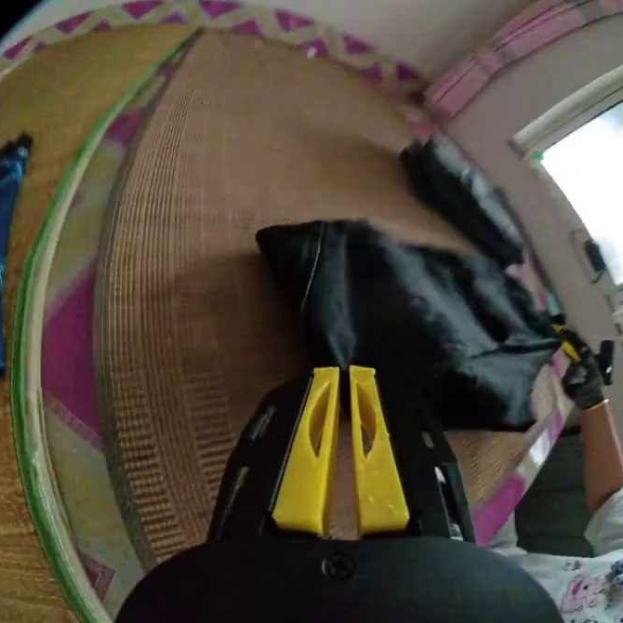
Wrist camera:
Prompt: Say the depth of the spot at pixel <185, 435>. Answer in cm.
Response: Roughly 19.4 centimeters.

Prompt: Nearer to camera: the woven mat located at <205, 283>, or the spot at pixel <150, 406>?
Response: The spot at pixel <150, 406>, it seems.

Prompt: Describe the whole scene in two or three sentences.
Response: A gripper with yellow fingertips points at a dark, crumpled piece of fabric lying on a brown woven mat with a patterned border. Another black bundle lies farther back, and a gloved hand is visible at the right. A bright window is on the right side, with pink fabric above it.

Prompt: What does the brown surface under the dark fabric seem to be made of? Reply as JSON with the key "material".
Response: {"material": "woven straw or bamboo-like fiber"}

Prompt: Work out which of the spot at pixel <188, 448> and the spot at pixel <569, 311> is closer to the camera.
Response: That's the spot at pixel <188, 448>.

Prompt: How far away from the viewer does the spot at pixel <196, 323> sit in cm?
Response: It's about 24.3 centimeters away.

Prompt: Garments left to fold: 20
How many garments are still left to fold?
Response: 20 garments

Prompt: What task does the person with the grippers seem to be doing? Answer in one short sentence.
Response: They seem to be handling or folding a piece of black fabric.

